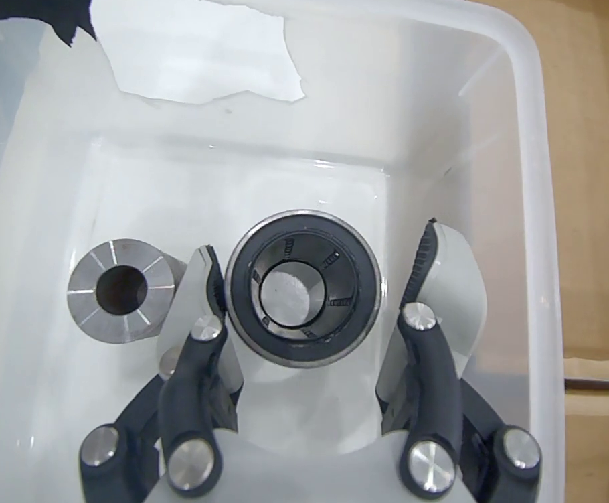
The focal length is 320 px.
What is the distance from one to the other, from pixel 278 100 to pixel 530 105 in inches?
3.91

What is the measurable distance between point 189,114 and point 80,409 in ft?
0.50

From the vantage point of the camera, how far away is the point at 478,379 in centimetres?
10.2

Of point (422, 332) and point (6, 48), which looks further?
point (6, 48)

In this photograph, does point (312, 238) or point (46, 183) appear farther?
point (46, 183)

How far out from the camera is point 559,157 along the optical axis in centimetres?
19.8

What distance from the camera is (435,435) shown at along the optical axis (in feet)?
0.20

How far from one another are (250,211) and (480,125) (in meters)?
0.12

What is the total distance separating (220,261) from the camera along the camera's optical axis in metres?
0.17

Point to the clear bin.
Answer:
(530, 171)

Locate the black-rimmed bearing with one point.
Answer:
[304,297]

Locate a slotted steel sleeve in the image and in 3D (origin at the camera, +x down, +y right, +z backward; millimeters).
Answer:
[117, 288], at (14, -71, -125)

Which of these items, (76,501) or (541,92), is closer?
(541,92)

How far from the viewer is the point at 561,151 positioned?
199 millimetres

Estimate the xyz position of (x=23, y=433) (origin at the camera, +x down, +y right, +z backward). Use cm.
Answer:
(8.7, -13.5, -15.3)

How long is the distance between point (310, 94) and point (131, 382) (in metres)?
0.16

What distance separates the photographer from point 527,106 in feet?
0.30

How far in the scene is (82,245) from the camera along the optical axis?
6.72 inches

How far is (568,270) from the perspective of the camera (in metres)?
0.18

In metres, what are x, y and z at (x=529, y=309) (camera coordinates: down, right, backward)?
(0.016, 0.062, -0.084)
